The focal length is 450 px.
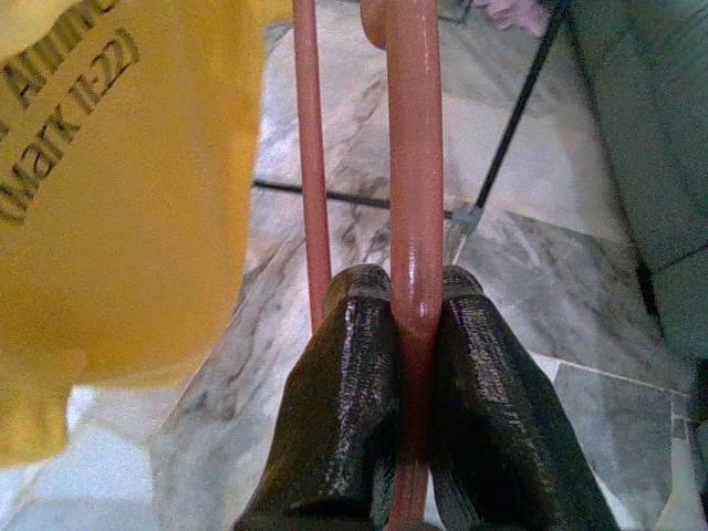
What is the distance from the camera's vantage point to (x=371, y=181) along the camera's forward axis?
980 millimetres

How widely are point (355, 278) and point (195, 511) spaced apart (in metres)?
0.708

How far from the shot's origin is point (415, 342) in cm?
7.2

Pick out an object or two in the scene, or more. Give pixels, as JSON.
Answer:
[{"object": "thick pink hanger bar", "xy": [415, 134]}, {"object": "yellow shirt", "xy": [122, 200]}]

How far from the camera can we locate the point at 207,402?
71.8cm

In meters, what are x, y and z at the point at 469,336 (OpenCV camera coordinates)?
(0.017, 0.012, 0.067)

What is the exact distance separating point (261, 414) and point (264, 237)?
32.9cm

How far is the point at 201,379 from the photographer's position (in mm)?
733

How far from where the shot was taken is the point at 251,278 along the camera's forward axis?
83.1 centimetres

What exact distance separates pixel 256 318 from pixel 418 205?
0.755m

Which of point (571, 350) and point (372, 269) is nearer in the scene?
point (372, 269)

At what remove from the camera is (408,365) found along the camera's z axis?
0.071m

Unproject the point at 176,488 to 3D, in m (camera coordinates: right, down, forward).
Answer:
(-0.259, 0.338, 0.657)

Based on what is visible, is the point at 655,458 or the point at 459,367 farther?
the point at 655,458

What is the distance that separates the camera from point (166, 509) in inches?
25.34

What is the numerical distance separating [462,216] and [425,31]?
0.877 m

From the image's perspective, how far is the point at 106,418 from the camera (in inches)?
26.97

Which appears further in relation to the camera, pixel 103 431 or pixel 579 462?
pixel 103 431
